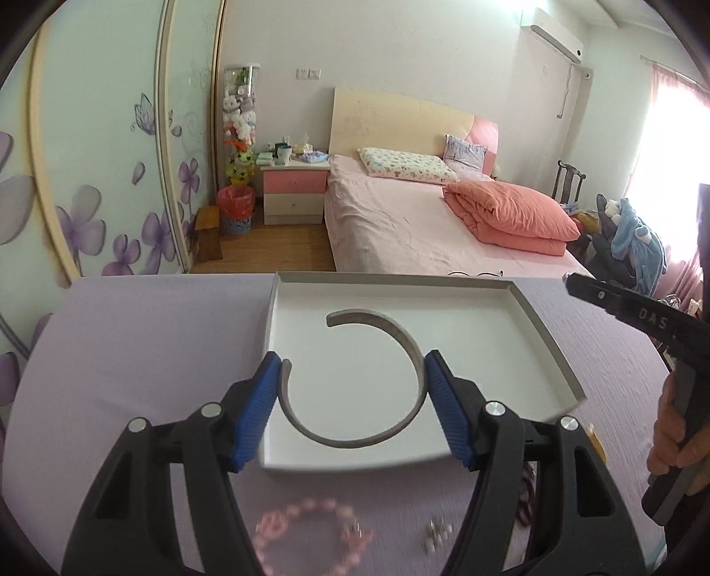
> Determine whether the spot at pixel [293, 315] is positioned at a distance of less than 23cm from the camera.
no
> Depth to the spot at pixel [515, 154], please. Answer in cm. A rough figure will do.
approximately 215cm
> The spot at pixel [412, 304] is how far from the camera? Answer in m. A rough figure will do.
approximately 0.33m
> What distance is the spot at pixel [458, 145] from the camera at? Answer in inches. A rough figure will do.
approximately 73in
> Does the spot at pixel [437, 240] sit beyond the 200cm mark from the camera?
no
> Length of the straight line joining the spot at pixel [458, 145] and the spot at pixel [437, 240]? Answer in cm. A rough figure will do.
approximately 128cm
